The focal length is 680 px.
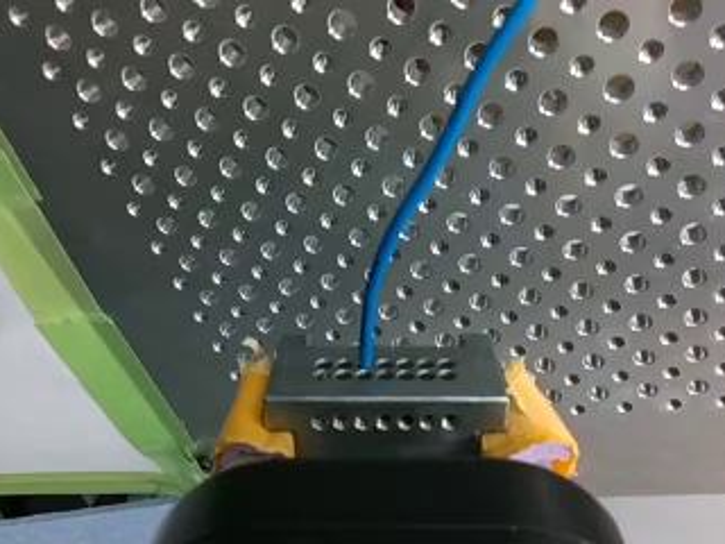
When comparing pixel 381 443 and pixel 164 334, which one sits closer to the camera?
pixel 381 443

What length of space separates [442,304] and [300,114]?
0.327 ft

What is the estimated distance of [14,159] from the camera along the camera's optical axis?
0.929 ft

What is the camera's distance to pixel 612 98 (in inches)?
8.70

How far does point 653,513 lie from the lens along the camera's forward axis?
35.4cm

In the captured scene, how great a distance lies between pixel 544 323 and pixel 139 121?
18.0 centimetres

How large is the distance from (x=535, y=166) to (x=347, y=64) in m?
0.074

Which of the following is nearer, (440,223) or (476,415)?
(476,415)

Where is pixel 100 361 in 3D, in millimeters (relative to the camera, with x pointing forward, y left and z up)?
(357, 136, -47)

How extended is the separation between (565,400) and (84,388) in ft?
0.835

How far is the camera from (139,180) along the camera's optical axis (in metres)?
0.278

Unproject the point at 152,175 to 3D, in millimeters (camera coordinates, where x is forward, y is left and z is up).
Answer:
(274, 83, 38)

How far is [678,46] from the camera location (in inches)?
8.13

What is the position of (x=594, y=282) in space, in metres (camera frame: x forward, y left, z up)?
(0.266, -0.091, -0.004)

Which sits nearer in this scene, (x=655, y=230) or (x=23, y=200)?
(x=655, y=230)

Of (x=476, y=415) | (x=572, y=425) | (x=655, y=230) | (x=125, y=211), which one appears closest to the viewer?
(x=476, y=415)

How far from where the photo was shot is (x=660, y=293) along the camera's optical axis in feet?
0.864

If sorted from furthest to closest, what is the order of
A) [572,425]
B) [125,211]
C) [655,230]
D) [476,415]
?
[572,425]
[125,211]
[655,230]
[476,415]

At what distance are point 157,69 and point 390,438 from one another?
18.2cm

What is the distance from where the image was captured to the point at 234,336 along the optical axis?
326 mm

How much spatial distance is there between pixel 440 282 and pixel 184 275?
115mm

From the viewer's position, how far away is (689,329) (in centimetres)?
27.2

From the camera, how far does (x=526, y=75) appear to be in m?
0.222
